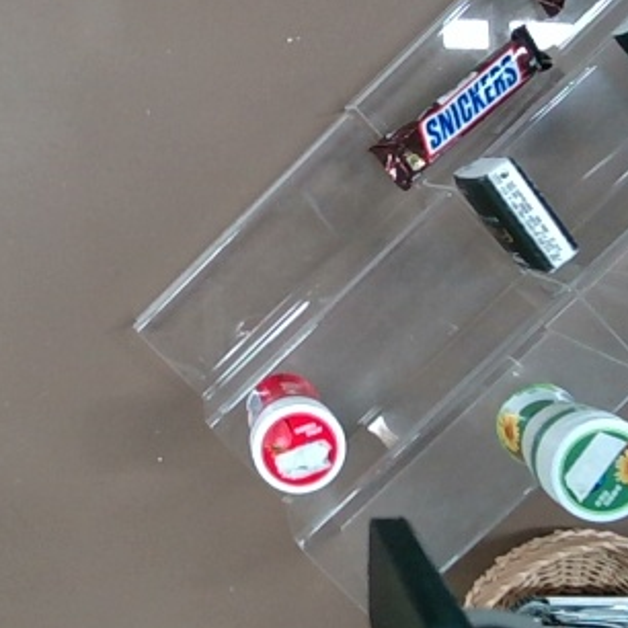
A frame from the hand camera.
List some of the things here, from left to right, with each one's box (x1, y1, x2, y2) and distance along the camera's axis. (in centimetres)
white bottle red label: [246, 374, 347, 495], 43.2 cm
brown chocolate bar: [369, 27, 552, 189], 54.0 cm
small black box: [454, 158, 579, 273], 46.1 cm

